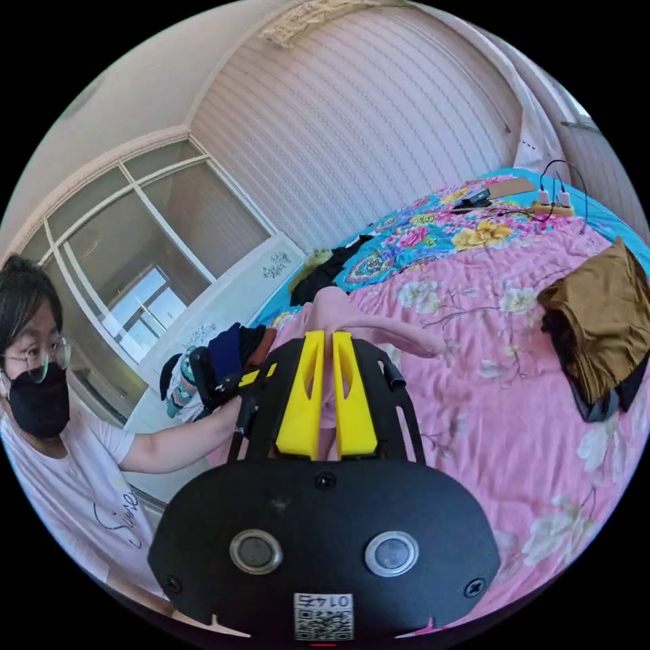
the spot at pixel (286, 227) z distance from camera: 204.8 centimetres
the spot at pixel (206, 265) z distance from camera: 159.8 centimetres
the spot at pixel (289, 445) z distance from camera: 5.9 centimetres
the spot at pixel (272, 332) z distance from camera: 105.1 centimetres
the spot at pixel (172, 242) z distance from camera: 133.0 centimetres
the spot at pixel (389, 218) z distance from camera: 143.5 centimetres
